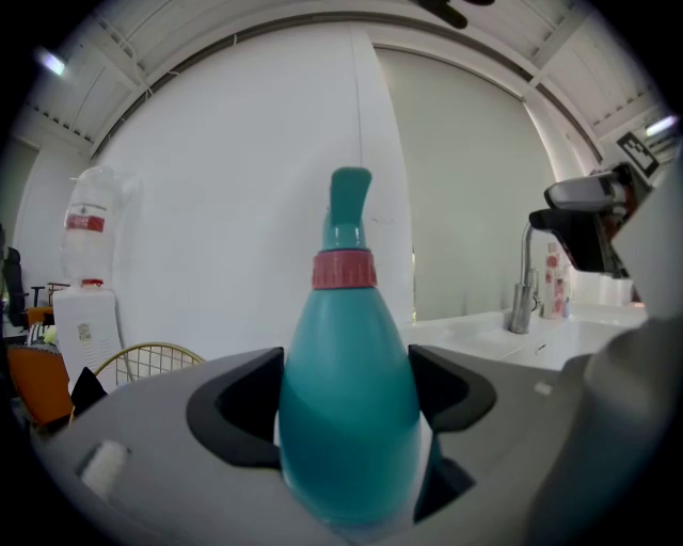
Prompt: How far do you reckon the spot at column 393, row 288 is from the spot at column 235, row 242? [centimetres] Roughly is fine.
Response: My estimate is 35cm.

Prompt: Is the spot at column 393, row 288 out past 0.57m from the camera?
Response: no

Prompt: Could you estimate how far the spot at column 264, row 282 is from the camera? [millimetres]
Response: Roughly 308mm.

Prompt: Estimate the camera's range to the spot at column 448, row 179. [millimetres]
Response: Close to 464mm.

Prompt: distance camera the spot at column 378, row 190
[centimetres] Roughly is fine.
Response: Roughly 31cm from the viewpoint.

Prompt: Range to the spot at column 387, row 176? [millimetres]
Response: The depth is 312mm.

